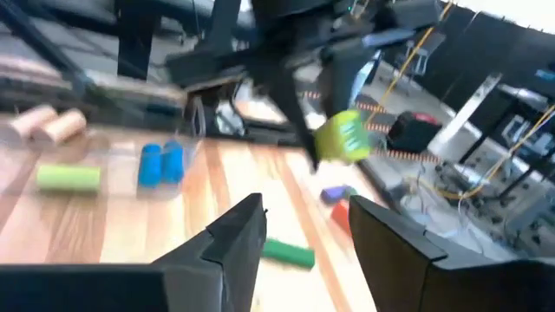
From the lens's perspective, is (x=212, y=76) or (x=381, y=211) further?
(x=212, y=76)

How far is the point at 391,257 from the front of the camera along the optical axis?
2.82 inches

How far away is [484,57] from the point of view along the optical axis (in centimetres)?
367.9

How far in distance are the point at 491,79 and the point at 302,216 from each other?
418.9 cm

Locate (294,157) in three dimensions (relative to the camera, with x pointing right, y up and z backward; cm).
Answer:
(2.6, 0.0, -59.4)

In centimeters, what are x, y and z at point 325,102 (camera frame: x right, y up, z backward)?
(3.3, 4.1, -21.1)

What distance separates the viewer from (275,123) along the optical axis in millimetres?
626

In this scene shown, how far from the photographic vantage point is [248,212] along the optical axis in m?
0.087

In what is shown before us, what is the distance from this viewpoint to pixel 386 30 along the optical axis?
0.193m

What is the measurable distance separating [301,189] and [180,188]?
0.212 meters

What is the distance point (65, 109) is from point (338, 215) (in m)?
0.457

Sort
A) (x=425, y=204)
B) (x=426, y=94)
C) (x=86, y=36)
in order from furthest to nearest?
(x=426, y=94), (x=425, y=204), (x=86, y=36)

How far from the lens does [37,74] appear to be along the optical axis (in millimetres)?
436

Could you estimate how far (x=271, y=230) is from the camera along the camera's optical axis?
1.357ft

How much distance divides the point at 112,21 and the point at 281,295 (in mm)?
721

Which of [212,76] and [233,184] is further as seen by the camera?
[233,184]

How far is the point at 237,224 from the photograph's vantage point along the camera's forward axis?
0.259ft
